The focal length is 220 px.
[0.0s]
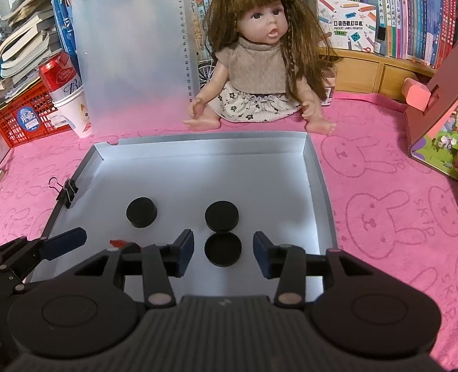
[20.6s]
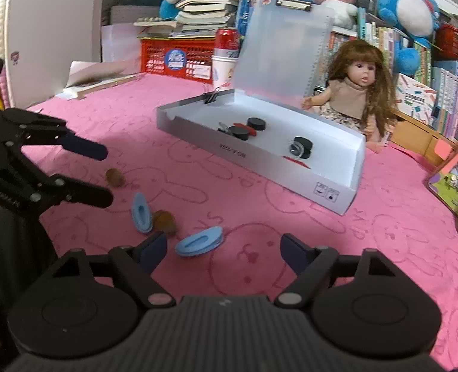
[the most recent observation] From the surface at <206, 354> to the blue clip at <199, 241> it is 13.0 centimetres.
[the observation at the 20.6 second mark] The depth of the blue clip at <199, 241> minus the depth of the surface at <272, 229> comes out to -3.5 centimetres.
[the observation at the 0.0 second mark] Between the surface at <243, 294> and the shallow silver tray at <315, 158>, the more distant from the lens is the shallow silver tray at <315, 158>.
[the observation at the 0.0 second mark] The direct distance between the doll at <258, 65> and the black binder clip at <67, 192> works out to 30.6 centimetres.
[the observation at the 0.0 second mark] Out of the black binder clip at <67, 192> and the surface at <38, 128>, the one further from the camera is the surface at <38, 128>.
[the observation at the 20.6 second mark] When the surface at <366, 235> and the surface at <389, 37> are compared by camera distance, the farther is the surface at <389, 37>.
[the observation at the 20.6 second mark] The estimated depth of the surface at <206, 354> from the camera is 3.7 centimetres.
